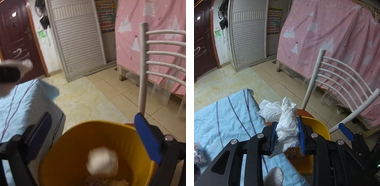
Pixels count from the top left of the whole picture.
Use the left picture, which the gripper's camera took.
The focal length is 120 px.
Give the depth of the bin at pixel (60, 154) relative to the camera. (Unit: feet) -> Around 0.9 ft.
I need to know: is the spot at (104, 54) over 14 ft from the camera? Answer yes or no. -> No.
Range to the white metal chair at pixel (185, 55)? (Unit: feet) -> Around 0.8 ft.
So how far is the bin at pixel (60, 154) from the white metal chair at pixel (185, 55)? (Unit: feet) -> Around 1.4 ft.
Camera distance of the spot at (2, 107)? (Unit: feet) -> Around 0.7 ft.
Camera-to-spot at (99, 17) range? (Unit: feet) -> Around 5.5 ft.
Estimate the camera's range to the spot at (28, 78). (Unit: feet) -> Around 7.4 ft.
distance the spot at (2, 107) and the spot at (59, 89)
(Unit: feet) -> Around 5.4 ft.
